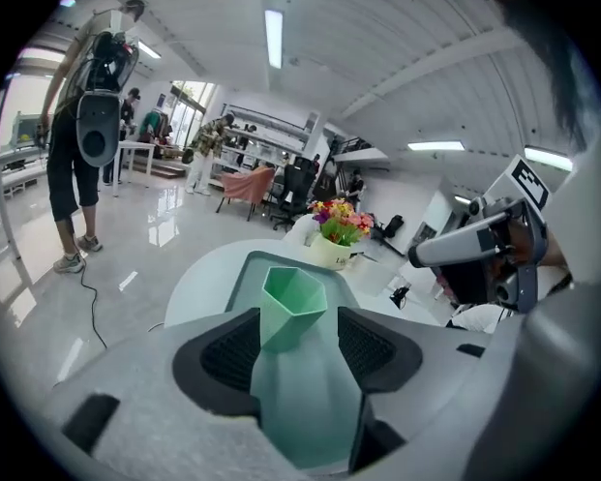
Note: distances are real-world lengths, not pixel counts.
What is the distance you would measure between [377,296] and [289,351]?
30.7 cm

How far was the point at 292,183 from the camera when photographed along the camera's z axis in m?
1.972

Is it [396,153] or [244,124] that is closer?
[244,124]

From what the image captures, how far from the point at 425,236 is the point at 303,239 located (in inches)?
186.67

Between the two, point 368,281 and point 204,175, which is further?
point 204,175

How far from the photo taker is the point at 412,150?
283.4 cm

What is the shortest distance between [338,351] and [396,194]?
564.0 centimetres

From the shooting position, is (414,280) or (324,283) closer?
(324,283)

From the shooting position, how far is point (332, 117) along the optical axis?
2920 mm

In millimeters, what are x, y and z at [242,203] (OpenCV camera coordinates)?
(-1168, -739, 2774)

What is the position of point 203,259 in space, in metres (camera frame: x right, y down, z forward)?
(-0.188, 0.038, 0.253)

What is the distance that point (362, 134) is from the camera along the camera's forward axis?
3134 mm

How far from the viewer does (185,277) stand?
200mm

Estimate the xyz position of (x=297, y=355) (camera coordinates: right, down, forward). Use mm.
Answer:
(-4, 148, 160)

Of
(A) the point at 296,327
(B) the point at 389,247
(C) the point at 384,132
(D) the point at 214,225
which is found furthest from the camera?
(B) the point at 389,247

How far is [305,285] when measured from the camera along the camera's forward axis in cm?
16.7

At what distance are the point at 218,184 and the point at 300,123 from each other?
290.6 cm

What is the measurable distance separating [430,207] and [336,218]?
15.852 ft

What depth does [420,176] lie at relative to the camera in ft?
11.821

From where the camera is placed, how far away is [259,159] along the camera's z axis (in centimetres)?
282.9

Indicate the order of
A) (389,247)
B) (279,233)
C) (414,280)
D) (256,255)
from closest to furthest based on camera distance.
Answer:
(256,255), (414,280), (279,233), (389,247)

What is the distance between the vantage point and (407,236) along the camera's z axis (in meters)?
3.944

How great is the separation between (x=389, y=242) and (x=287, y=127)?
4.555 m
